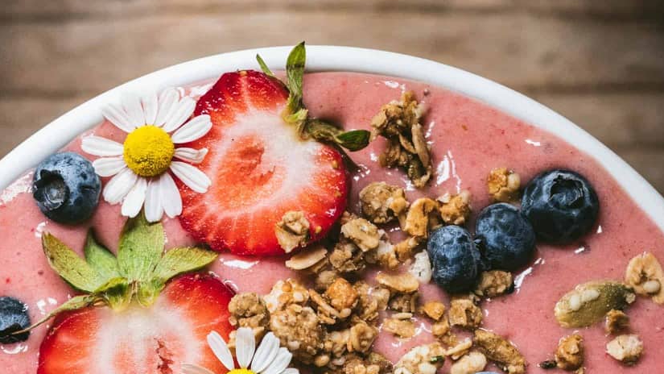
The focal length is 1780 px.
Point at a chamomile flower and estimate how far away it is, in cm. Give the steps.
Pixel: (150, 153)
Endpoints: (134, 217), (167, 88)
Size in the image = √((167 − 134)² + (217 − 88)²) = 133 px
Real size ≈ 2.2 cm
Depth = focal length × real size ÷ size in the image = 1780 × 2.2 ÷ 133 = 29.4 cm
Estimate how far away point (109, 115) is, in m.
0.293
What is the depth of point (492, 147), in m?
0.296
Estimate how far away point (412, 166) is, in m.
0.293
